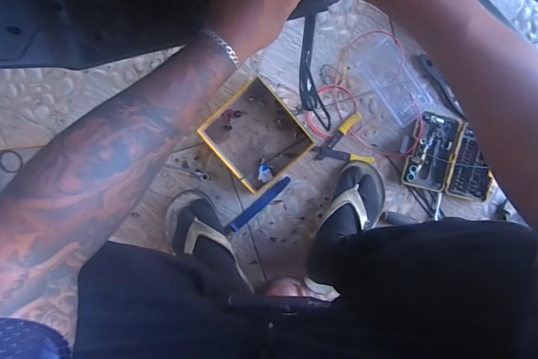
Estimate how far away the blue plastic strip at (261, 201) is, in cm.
71.2
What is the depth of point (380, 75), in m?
0.68
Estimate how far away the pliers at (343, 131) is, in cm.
70.8
